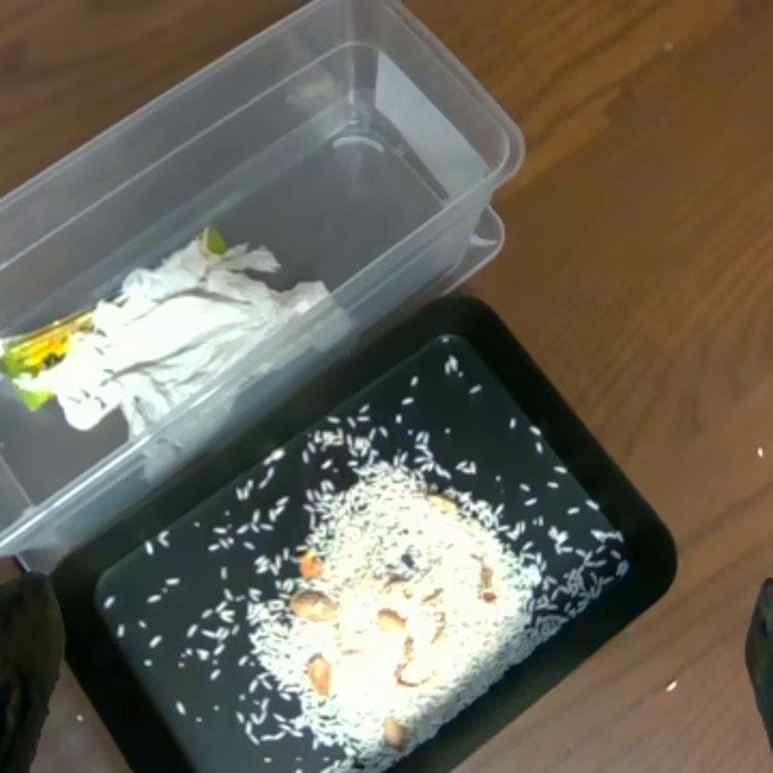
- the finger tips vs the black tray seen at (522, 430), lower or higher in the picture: lower
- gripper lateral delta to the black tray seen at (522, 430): 7cm right
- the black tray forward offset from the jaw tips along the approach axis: 28cm
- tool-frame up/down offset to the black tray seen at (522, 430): 12cm down
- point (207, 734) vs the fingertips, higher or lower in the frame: lower
